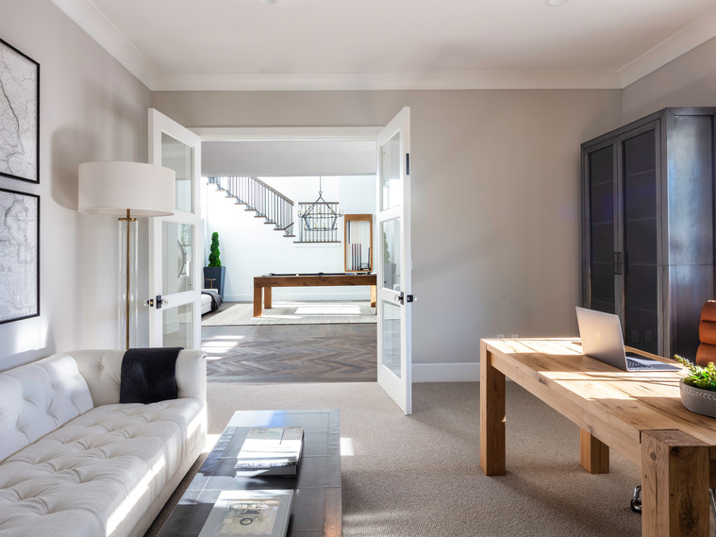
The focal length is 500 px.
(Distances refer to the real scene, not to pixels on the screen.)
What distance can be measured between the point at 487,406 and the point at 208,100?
11.7 feet

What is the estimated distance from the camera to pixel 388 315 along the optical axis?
423 centimetres

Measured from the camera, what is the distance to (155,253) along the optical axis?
3442mm

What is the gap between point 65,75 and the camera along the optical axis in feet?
9.93

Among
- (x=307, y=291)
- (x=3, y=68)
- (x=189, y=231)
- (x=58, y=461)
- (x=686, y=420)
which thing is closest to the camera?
(x=686, y=420)

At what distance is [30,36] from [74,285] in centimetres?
142

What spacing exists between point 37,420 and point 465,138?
149 inches

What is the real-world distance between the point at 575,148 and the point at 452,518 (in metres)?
3.57

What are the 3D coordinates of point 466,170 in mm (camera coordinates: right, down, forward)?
(991, -894, 4493)

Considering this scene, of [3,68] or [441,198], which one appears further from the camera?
[441,198]

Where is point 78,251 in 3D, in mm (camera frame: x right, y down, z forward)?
(-1746, -106, 3138)

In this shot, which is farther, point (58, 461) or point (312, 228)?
point (312, 228)

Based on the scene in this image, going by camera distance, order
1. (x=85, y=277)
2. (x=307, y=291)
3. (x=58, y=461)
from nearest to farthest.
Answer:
1. (x=58, y=461)
2. (x=85, y=277)
3. (x=307, y=291)

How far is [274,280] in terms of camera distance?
885 centimetres

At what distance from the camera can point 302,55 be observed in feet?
13.3

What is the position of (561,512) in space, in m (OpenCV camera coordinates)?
(0.91, 1.08, 2.20)

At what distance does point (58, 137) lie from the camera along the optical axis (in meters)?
2.92

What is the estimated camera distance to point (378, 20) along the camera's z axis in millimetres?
3435

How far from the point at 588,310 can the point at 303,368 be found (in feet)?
11.1

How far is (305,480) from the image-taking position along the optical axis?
178 cm

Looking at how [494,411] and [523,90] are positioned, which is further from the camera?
[523,90]

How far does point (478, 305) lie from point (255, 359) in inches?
99.7

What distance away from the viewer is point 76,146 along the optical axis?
3131 millimetres
